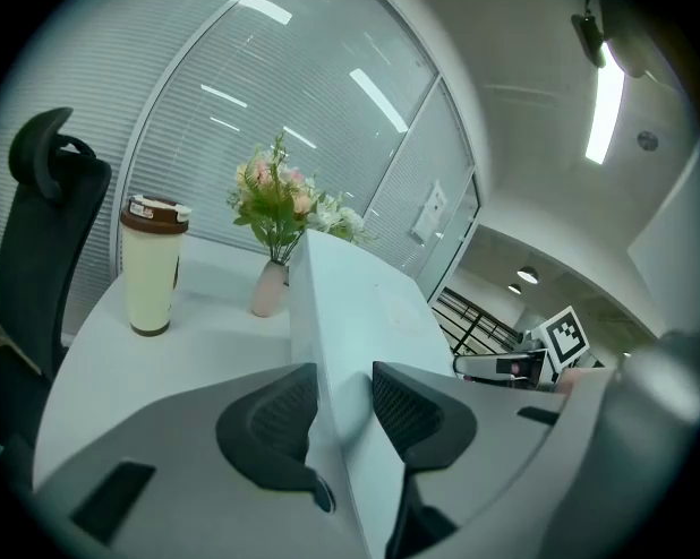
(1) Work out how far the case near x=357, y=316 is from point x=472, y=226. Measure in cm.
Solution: 301.7 cm
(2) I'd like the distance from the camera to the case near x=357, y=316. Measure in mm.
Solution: 144 mm
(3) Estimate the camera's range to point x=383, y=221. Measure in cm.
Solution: 111.2 cm
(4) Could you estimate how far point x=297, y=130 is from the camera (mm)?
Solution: 563 mm
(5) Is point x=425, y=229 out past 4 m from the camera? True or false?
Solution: false
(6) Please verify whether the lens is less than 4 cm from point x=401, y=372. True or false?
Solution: false
